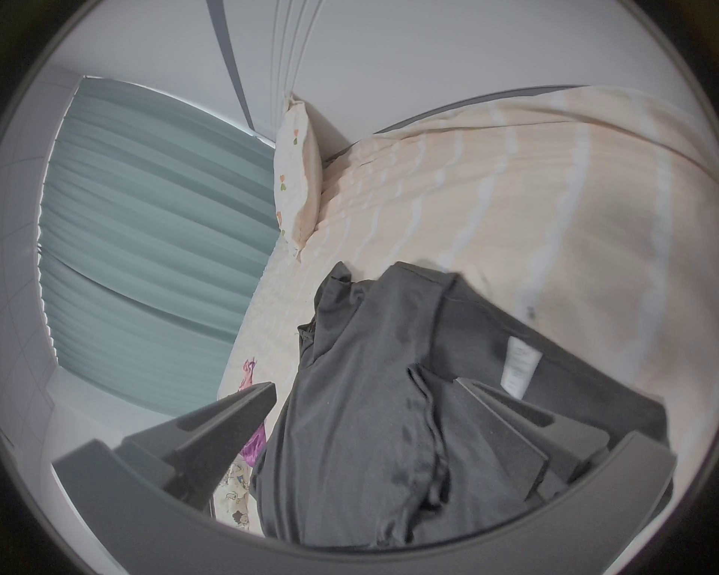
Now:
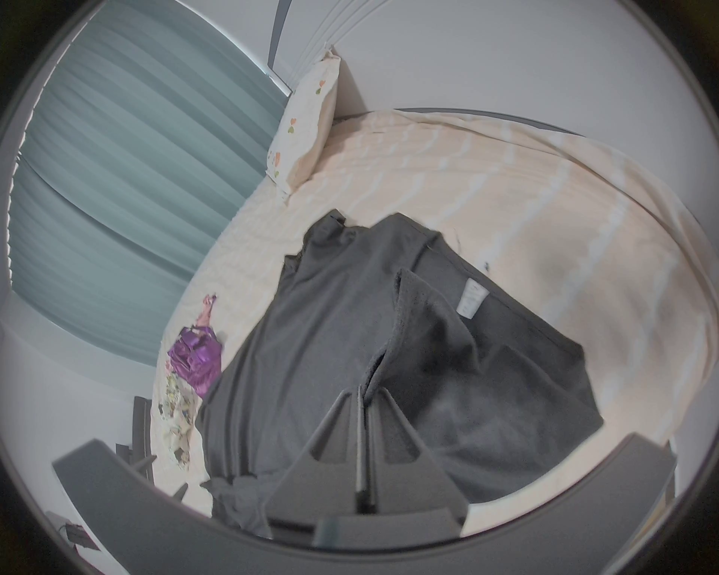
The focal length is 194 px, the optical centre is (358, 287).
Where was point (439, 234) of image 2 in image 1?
[458, 275]
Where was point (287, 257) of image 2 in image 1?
[300, 328]
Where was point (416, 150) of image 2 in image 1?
[408, 171]
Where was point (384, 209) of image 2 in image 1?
[388, 252]
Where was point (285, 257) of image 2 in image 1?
[299, 328]
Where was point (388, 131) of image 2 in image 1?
[375, 158]
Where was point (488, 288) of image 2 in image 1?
[539, 348]
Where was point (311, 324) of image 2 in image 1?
[336, 403]
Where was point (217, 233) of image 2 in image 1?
[249, 294]
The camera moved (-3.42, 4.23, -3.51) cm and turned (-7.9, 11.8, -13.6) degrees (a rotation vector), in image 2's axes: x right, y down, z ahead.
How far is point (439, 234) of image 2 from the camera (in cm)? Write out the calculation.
Same point in image 1: (458, 275)
Lens distortion: too large to triangulate
Depth ~ 19.7 cm
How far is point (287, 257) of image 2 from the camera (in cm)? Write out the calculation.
Same point in image 1: (300, 328)
Lens distortion: small
With the camera's turn undone = (300, 328) rotated by (7.9, -11.8, 13.6) degrees = (249, 283)
Parallax in x = 249 - 287 = -38 px
Pixels from centre = 249 - 358 = -109 px
Depth = (focal length * move right - pixels from centre * move ahead) / parallax = (194 * (-3.42) - (-109) * (-3.51)) / (-38) = (-663.48 - 382.59) / (-38) = -1046.07 / (-38) = 27.5 cm
